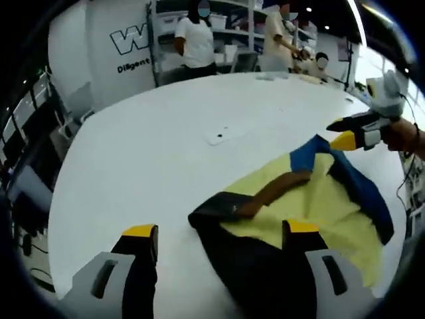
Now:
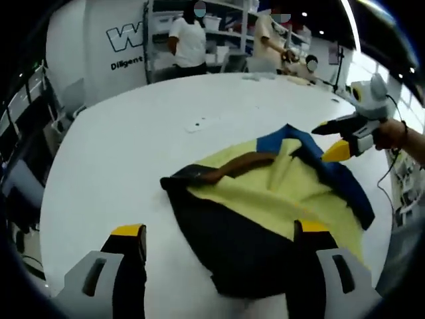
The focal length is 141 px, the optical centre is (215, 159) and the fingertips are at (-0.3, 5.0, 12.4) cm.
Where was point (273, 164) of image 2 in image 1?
[307, 184]
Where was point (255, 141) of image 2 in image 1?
[289, 158]
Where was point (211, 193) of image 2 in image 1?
[248, 228]
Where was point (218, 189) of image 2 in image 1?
[256, 221]
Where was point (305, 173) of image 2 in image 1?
[336, 192]
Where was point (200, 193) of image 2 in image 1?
[236, 228]
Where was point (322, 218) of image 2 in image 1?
[350, 240]
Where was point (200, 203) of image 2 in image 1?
[237, 242]
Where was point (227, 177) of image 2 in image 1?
[264, 206]
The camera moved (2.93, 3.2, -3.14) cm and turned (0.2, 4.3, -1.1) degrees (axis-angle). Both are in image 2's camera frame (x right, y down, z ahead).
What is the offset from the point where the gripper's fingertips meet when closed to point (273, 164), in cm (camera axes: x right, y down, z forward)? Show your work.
In image 1: (307, 184)
Lens distortion: too large to triangulate
Depth by eye ≈ 22.4 cm
Right of the camera ≈ 9.7 cm
Down from the camera ≈ 0.8 cm
From the fingertips = (right, down, depth) - fingertips = (9.7, 0.8, 22.4) - (-0.3, 5.0, 12.4) = (10.0, -4.2, 10.0) cm
Is that point where the fingertips would close? no
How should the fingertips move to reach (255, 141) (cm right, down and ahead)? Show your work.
In image 1: (289, 158)
Lens distortion: too large to triangulate
Depth by eye ≈ 25.9 cm
Right of the camera ≈ 7.7 cm
Down from the camera ≈ -3.3 cm
From the fingertips = (right, down, depth) - fingertips = (7.7, -3.3, 25.9) - (-0.3, 5.0, 12.4) = (8.0, -8.3, 13.5) cm
Is that point where the fingertips would close? no
